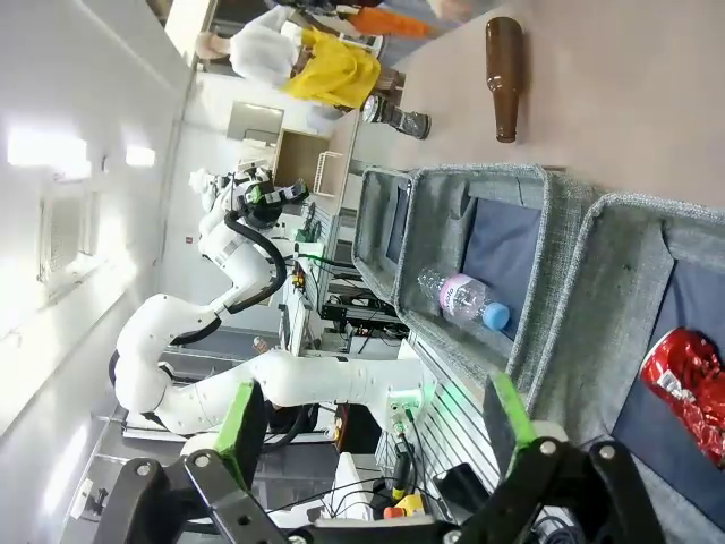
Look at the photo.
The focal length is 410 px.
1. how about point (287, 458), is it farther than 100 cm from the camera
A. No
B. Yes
B. Yes
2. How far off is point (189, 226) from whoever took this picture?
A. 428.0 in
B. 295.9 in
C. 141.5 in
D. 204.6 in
D. 204.6 in
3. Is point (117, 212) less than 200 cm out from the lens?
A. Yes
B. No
B. No
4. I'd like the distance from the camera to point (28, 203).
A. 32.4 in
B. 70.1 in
B. 70.1 in
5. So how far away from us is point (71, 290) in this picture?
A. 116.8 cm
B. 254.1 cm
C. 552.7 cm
B. 254.1 cm
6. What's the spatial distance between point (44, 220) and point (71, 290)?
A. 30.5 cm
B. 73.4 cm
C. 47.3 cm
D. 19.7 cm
B. 73.4 cm
